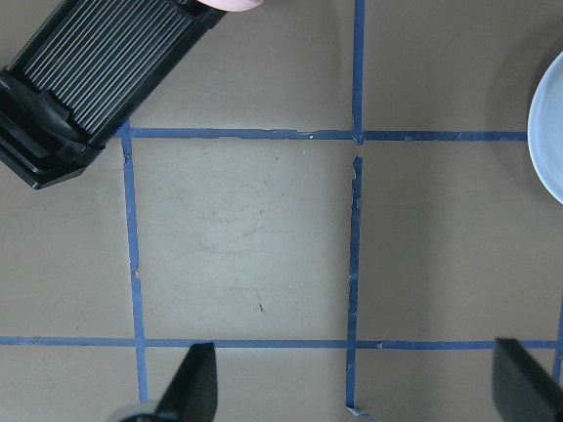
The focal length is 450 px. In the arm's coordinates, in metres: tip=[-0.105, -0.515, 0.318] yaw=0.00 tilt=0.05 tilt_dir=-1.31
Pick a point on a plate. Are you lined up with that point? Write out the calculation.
Plate: at (557, 119)
Going straight down, the gripper lands at: (325, 194)
Offset right in the picture ≈ 0.238 m
Offset up in the picture ≈ 0.074 m
Picture right, in the arm's axes = (cos(yaw), sin(yaw)) = (cos(0.00), sin(0.00)) = (1.000, 0.000)
Picture up, in the arm's axes = (-sin(yaw), cos(yaw)) = (0.000, 1.000)
Move = offset right × picture right + offset up × picture up = 0.238 × (1.000, 0.000) + 0.074 × (0.000, 1.000) = (0.238, 0.074) m
New position = tip + move = (-0.105, -0.515) + (0.238, 0.074) = (0.133, -0.441) m
Length of the move = √(0.238² + 0.074²) = 0.249 m
Lined up (within 0.02 m)? 0.249 ≥ 0.02, so no
